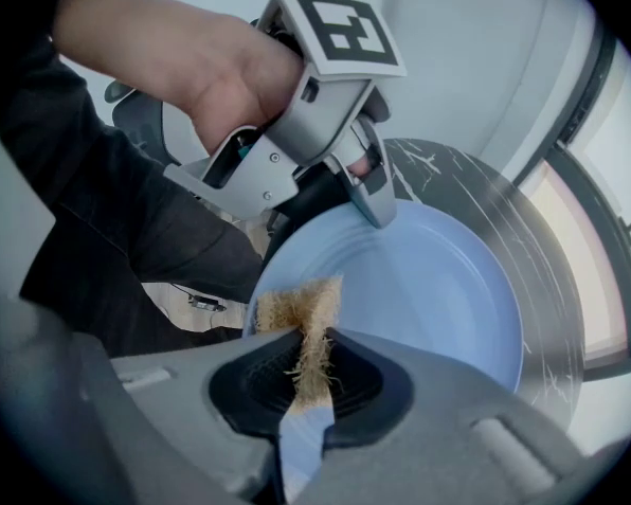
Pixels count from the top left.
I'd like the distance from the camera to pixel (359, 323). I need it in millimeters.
133

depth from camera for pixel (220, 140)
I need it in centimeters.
8

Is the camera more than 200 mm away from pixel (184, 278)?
Yes

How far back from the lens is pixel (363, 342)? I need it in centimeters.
8

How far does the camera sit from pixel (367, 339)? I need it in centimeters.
8

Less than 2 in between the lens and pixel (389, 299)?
No

